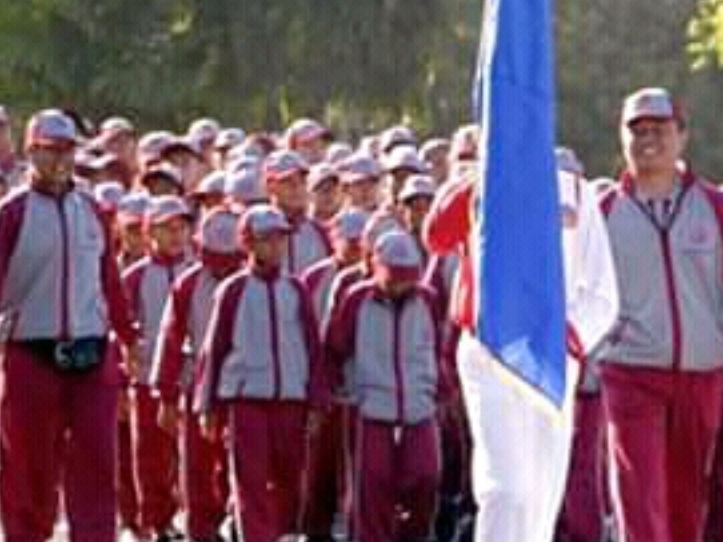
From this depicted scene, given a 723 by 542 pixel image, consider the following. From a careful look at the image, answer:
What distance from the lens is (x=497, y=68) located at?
1469 centimetres

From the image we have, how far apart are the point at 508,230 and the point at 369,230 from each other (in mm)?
5206

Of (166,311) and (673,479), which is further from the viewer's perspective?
(166,311)

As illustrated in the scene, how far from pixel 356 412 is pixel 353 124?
1823 inches

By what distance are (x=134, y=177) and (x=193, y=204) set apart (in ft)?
5.63

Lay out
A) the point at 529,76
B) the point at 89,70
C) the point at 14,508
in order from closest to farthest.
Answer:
the point at 529,76
the point at 14,508
the point at 89,70

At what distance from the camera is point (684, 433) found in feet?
50.7

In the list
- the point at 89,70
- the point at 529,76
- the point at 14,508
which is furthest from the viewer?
the point at 89,70

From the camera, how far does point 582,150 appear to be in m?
74.8

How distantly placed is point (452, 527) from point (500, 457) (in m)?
6.63

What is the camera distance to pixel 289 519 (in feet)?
64.1

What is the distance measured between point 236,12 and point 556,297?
154 feet

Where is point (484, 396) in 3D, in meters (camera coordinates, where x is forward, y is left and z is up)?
(14.57, -0.41, -0.42)

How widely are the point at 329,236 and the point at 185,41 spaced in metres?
41.3

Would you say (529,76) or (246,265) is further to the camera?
(246,265)

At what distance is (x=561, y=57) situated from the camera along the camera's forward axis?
7675cm

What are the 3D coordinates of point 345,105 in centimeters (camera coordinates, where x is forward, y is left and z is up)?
(6241, 23, 236)

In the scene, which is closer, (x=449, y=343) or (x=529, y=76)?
(x=529, y=76)

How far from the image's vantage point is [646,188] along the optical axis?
15477 mm

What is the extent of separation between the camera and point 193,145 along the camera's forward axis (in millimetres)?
25624

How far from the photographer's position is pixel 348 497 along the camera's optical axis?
20.4 metres

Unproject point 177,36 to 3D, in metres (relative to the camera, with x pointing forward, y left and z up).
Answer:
(62.09, 2.62, 3.34)

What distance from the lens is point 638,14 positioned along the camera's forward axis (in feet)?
253
